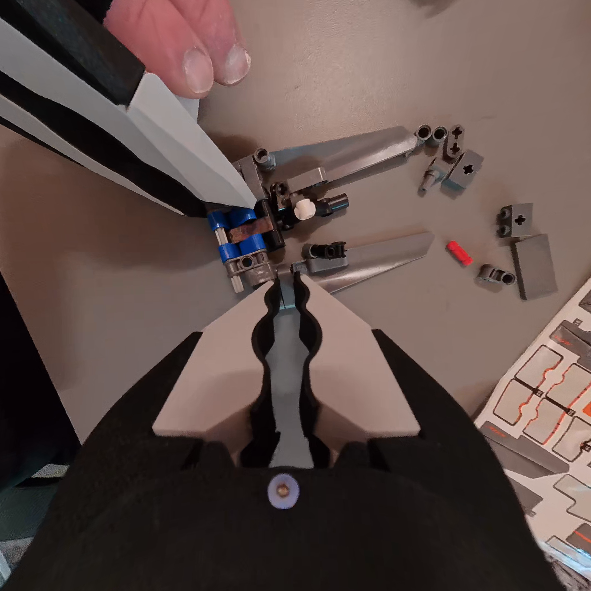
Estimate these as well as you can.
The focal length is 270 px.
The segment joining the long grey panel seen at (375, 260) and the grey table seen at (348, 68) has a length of 0.10m.
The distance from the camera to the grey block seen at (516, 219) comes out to 0.15m.
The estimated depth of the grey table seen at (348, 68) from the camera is 0.14m.
